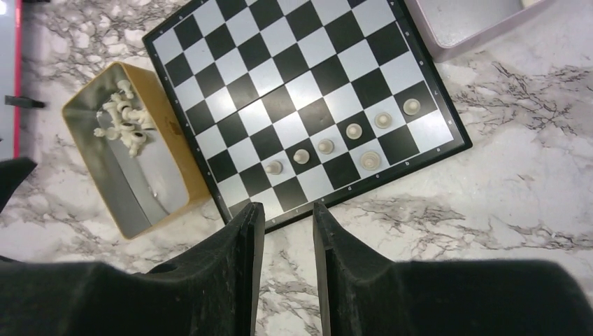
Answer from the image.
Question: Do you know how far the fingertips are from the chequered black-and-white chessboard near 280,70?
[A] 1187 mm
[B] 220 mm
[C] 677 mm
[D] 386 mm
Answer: [B] 220 mm

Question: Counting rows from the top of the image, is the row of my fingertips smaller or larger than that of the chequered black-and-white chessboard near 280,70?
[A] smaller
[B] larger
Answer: [B] larger

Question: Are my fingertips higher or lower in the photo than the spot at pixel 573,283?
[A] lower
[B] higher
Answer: [B] higher

